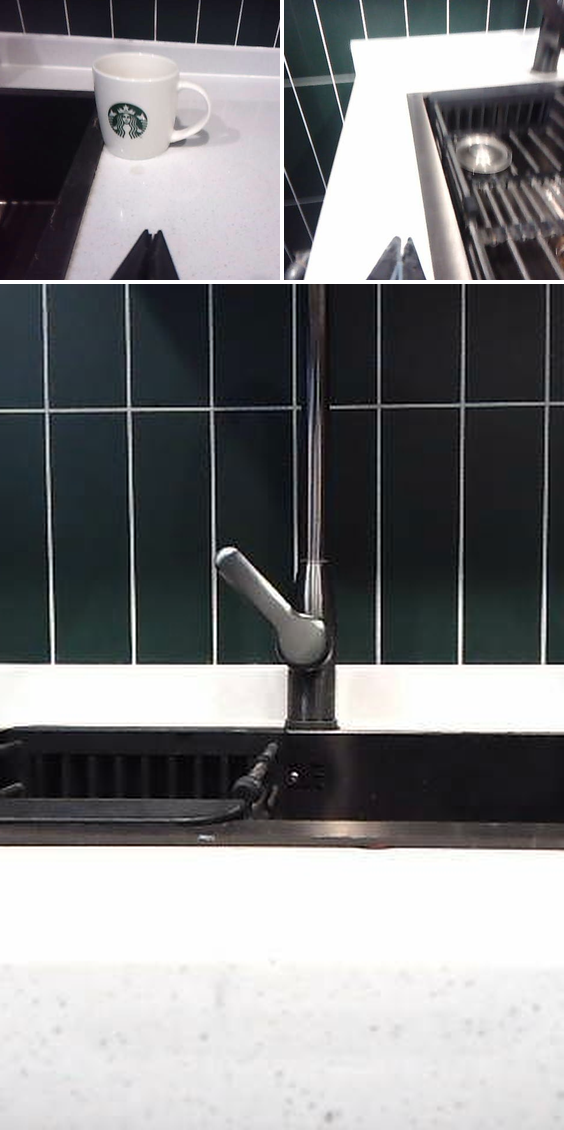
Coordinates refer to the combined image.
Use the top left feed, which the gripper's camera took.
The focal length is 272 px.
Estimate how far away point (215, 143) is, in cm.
33.2
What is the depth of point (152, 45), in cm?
50.5
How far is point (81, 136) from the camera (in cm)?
42.8
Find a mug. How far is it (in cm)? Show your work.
Position in the image: (137, 105)
Edges: (98, 112), (205, 92)
Size in pixels = sqrt((205 - 98)**2 + (112 - 92)**2) = 109 px
True size ~ 11.1 cm
Distance = focal length * true size / size in pixels = 272 * 11.1 / 109 = 27.7 cm
